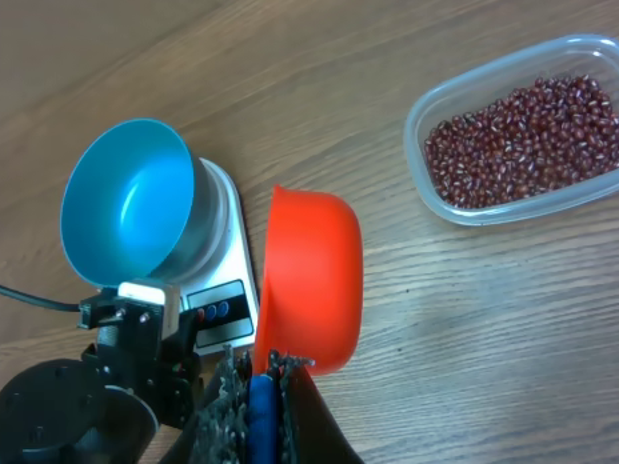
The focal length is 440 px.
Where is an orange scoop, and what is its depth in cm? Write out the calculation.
Location: (310, 316)
Edge pixels: (264, 279), (362, 291)
Span in the image = √((362 − 264)² + (291 − 279)²) = 99 px
Real span ≈ 2.7 cm
Depth = focal length × real span ÷ span in the image = 440 × 2.7 ÷ 99 = 12.0 cm
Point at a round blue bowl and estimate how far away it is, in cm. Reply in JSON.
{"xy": [138, 199], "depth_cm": 48.7}
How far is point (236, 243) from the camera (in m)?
0.444
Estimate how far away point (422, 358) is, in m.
0.365
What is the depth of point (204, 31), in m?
0.573
